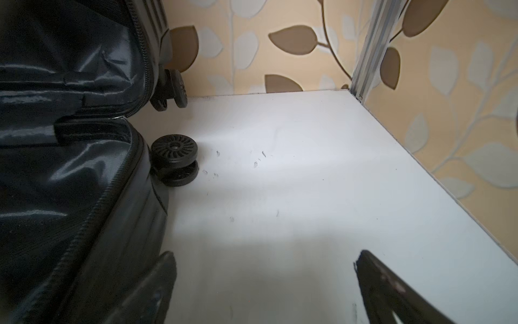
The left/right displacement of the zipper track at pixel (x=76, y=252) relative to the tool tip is 9 cm left.
